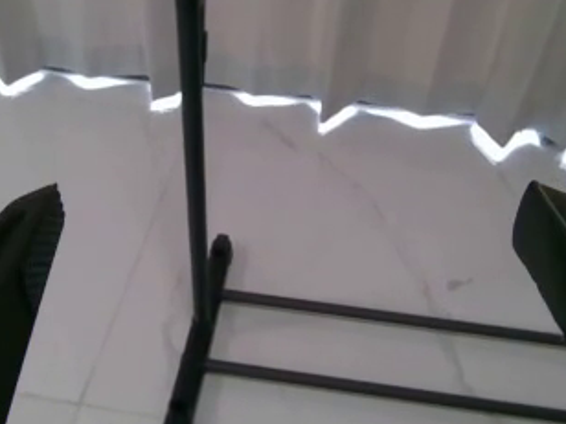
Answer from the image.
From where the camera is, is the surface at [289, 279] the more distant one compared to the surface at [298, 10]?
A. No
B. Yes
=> A
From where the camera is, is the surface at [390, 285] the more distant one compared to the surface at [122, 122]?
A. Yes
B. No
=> B
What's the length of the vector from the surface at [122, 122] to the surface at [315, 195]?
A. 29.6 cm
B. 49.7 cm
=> B
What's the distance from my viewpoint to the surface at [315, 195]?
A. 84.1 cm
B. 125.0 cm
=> B
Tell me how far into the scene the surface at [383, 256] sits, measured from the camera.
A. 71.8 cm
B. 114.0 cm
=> B
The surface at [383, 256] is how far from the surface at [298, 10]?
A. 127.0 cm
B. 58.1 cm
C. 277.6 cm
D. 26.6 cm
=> B
